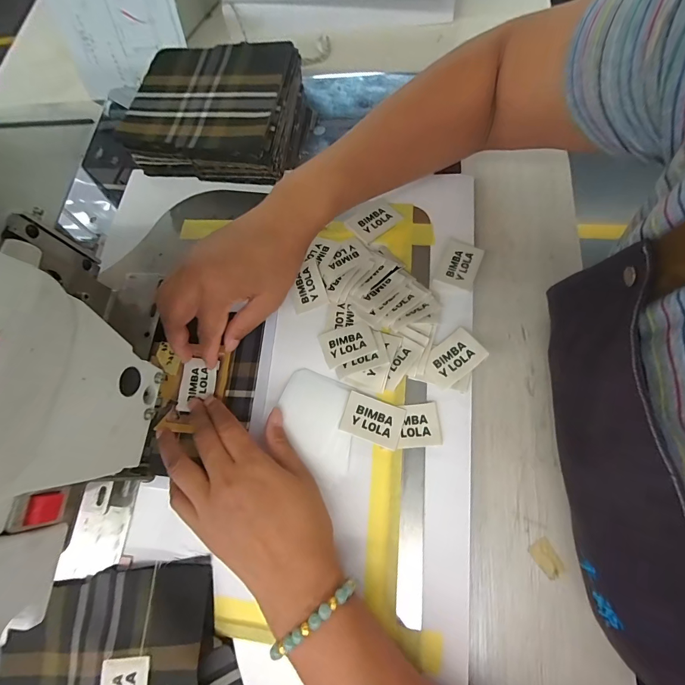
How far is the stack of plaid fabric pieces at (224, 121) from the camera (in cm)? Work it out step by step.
Opposite edges: (121, 118), (308, 117)
True span ≈ 21.3 cm
Span in pixels = sqrt((308 - 121)^2 + (118 - 117)^2) = 187 px
Focal length ≈ 340 px
Depth = focal length * true span / span in pixels = 340 * 21.3 / 187 = 38.7 cm
